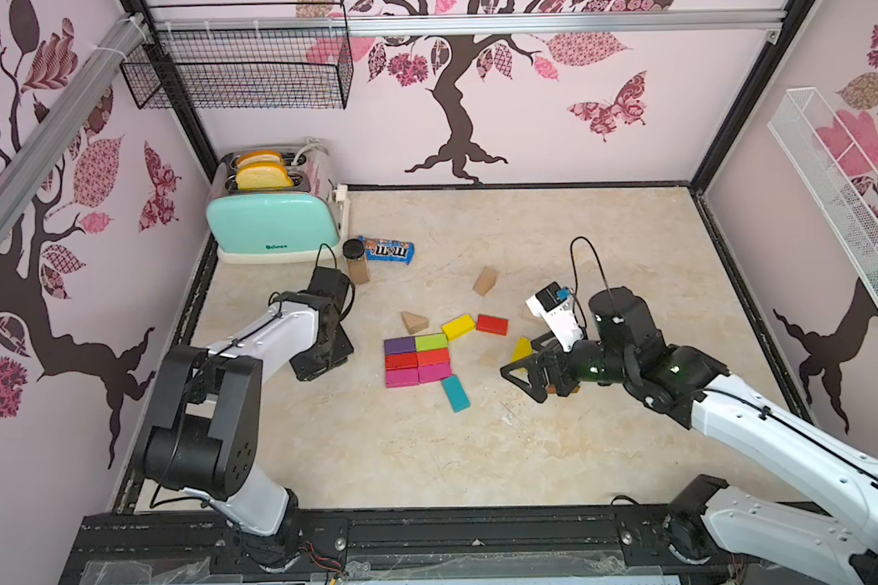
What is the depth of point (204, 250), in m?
1.177
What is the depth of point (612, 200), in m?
1.214
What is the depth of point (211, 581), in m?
0.727
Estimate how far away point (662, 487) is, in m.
0.805
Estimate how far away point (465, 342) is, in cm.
97.0
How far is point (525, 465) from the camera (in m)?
0.828
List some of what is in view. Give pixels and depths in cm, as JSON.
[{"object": "black base rail", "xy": [683, 542], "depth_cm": 66.9}, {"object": "blue candy bag", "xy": [380, 249], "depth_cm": 110.0}, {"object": "mint green toaster", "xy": [273, 201], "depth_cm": 97.0}]
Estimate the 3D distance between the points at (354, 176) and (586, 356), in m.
0.785
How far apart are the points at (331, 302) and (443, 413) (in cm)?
32.1
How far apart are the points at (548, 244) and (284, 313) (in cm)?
66.4
